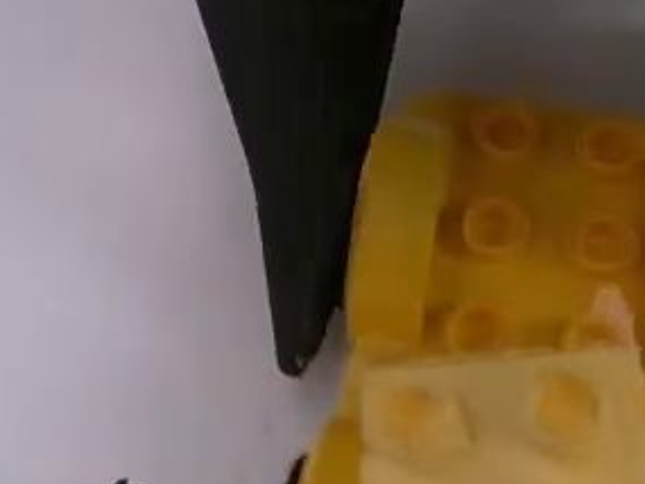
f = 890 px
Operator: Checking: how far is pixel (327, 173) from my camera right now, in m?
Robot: Roughly 0.118m from the viewpoint.
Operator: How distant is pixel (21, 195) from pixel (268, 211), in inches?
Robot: 2.5in
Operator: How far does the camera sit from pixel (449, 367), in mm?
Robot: Around 98mm.
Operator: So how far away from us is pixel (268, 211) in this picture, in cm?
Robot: It's about 12.1cm away.
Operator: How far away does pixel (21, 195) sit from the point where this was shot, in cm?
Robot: Roughly 16.4cm.
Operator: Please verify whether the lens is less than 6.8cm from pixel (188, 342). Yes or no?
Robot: no
